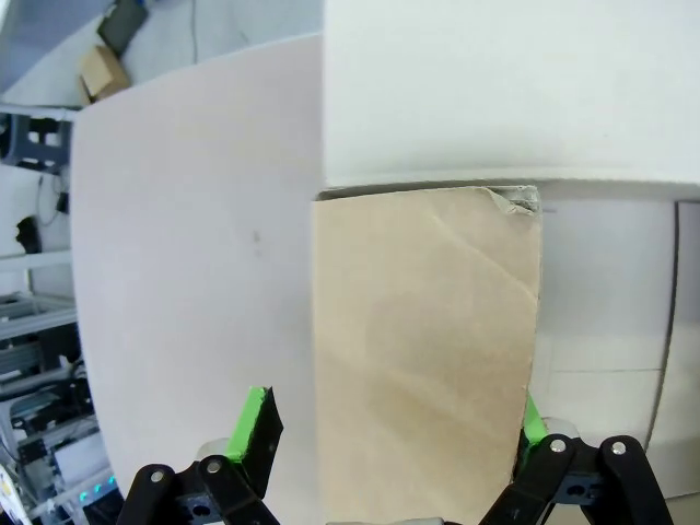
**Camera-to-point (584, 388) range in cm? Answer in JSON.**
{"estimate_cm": 24.7}

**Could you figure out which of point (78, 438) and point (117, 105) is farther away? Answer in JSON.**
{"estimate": "point (78, 438)"}

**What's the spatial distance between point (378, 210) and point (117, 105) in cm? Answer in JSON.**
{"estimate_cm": 38.3}

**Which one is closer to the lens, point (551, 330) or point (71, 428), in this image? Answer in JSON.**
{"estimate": "point (551, 330)"}

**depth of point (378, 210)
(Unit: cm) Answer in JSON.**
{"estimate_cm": 16.8}

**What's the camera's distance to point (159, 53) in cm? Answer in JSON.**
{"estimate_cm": 135.4}

